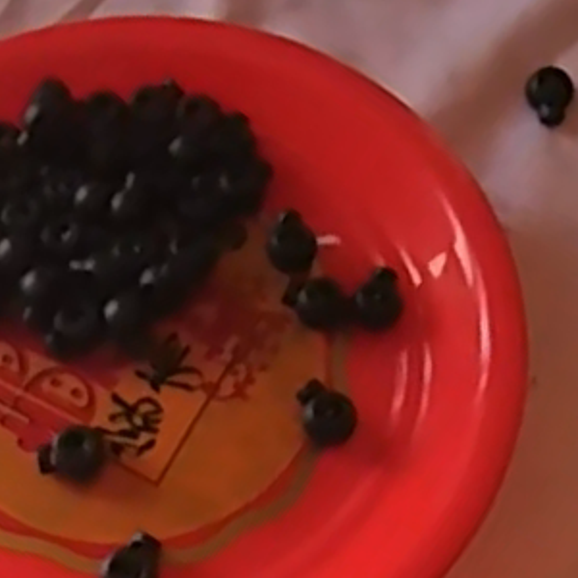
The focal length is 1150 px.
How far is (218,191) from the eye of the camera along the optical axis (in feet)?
1.408

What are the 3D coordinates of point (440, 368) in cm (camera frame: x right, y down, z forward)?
(5.1, 2.7, 39.8)

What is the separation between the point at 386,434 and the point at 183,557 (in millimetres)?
80

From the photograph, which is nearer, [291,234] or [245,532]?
[245,532]

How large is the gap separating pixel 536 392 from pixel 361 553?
0.104 m

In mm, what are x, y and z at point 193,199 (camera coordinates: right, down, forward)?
(-35, -33, 425)

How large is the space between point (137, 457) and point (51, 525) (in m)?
0.037

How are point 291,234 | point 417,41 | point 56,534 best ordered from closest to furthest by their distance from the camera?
point 56,534, point 291,234, point 417,41

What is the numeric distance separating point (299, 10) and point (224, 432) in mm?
196

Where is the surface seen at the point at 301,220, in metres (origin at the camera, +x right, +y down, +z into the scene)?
(0.004, -0.025, 0.423)

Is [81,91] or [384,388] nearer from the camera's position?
[384,388]

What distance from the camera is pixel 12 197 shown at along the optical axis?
0.424 meters

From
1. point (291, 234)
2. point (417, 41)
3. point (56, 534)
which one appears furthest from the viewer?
point (417, 41)

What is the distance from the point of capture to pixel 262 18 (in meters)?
0.487

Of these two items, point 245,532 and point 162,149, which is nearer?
point 245,532

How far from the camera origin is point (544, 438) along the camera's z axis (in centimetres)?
42.1

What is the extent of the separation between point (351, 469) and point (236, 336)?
6.3 centimetres

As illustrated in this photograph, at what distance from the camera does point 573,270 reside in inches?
17.45

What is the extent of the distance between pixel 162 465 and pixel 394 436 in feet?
0.256

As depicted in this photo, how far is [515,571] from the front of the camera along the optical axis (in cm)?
40.3

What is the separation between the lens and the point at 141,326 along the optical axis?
0.401 m

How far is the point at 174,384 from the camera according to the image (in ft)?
1.301

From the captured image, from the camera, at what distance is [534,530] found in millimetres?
409
